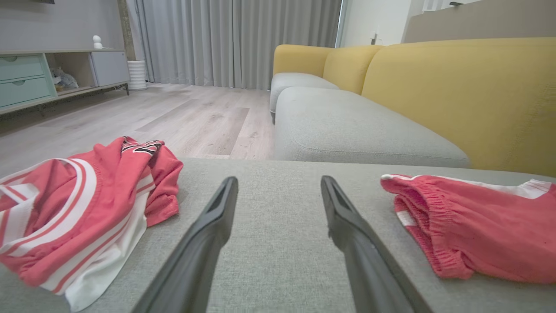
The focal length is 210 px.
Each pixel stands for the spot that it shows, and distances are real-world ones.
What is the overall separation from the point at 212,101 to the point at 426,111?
2.15m

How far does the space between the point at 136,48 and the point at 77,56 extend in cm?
139.9

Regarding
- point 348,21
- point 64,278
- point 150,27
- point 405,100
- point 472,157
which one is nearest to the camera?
point 64,278

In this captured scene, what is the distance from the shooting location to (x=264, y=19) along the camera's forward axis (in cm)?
306.9

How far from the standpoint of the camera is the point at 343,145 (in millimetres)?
585

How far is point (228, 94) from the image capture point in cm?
284.1

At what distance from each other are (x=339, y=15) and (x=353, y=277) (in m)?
3.87

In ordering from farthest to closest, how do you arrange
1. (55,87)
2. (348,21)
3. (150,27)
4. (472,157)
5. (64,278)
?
(150,27) > (348,21) > (55,87) > (472,157) > (64,278)

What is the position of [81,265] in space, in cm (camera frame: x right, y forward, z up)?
(-15.7, 16.2, -8.0)

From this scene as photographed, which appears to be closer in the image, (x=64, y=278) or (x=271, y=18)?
(x=64, y=278)

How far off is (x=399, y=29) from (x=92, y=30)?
3083 mm

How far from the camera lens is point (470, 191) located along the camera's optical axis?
22.7cm

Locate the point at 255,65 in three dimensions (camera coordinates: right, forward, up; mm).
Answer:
(-357, 3335, 1579)

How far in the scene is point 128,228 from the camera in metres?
0.20

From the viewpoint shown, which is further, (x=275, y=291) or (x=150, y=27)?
(x=150, y=27)

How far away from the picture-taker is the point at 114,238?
182mm

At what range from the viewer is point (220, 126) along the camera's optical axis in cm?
168.2

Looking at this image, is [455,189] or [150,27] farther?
[150,27]

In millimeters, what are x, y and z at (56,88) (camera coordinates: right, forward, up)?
(-1876, 1698, 656)

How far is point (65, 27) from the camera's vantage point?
6.214 ft

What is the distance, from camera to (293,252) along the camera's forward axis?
8.05 inches

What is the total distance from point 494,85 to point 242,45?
328.0 cm

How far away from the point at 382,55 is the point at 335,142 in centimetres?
104.1
